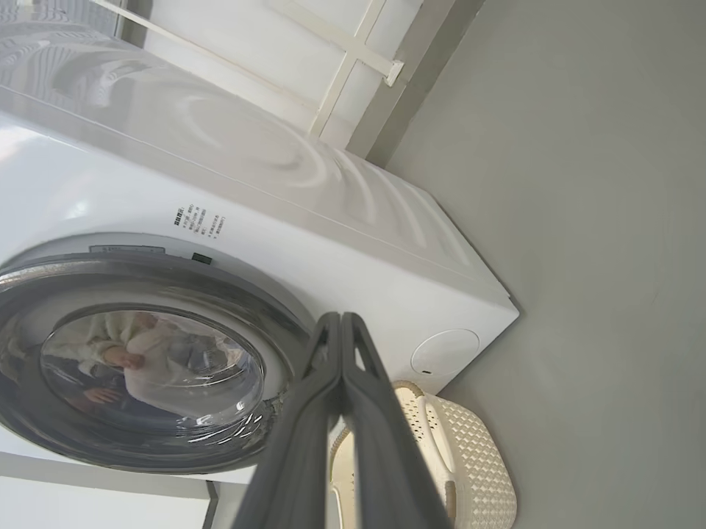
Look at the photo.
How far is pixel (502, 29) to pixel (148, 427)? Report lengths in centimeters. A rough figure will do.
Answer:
104 cm
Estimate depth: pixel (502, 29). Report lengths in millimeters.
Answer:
790 mm
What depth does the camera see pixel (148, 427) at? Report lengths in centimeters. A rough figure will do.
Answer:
55 cm
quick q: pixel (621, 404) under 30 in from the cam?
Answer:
Yes
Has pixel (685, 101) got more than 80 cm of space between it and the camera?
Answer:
No
